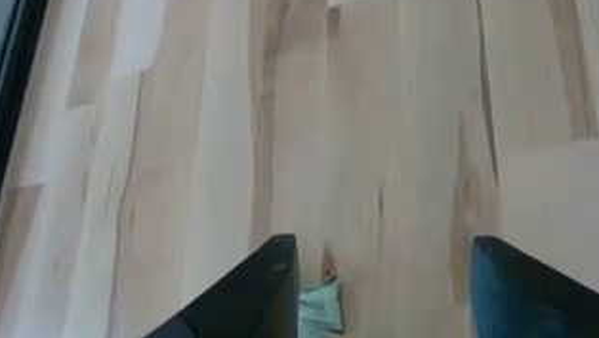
Given 100 centimetres, is pixel 105,149 nearer the camera than that? -> yes
Which is the more distant of pixel 565,134 and pixel 422,123? -> pixel 422,123
Quick one: depth of pixel 523,169 (centimetres)? -> about 26.0 centimetres
What's the z-distance of pixel 491,228 from the camera (centimetres)? -> about 25.9 centimetres
